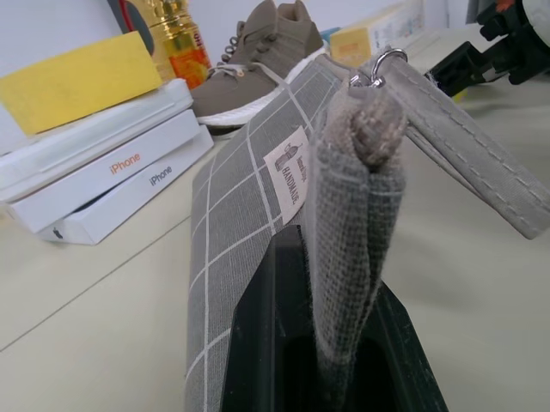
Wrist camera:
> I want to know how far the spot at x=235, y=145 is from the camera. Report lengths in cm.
Estimated at 19.9 cm.
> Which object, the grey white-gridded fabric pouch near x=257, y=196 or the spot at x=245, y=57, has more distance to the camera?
It's the spot at x=245, y=57.
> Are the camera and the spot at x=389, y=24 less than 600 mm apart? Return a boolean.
True
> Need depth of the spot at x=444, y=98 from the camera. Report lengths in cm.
Looks like 8.0 cm.
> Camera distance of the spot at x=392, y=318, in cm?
Looks like 6.3 cm.
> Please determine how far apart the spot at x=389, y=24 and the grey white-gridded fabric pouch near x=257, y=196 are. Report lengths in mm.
approx 465 mm
